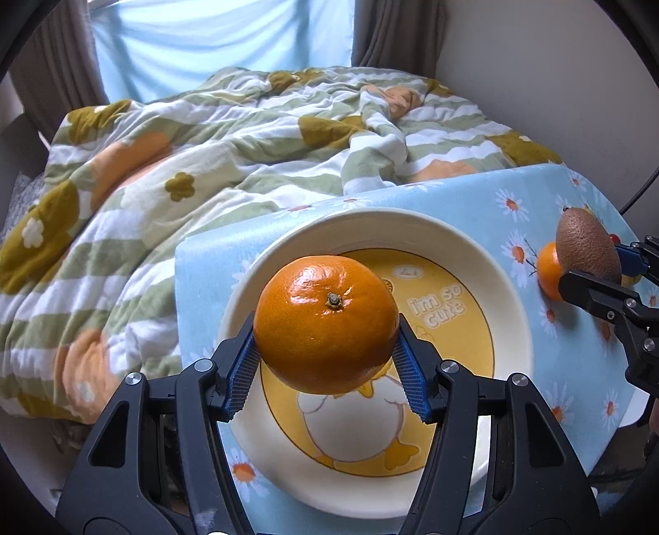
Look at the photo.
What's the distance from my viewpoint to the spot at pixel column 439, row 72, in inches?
40.6 in

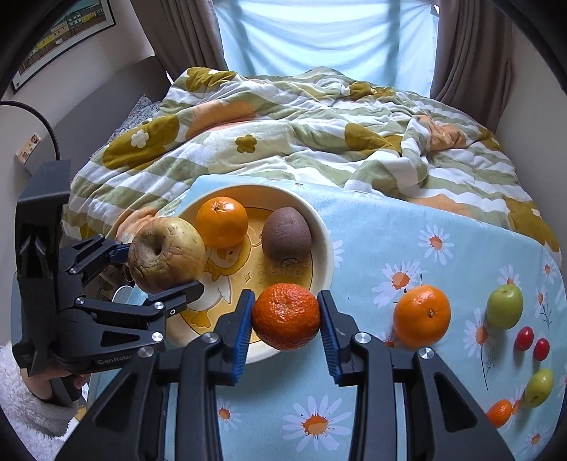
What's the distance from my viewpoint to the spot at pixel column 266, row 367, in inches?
7.2 in

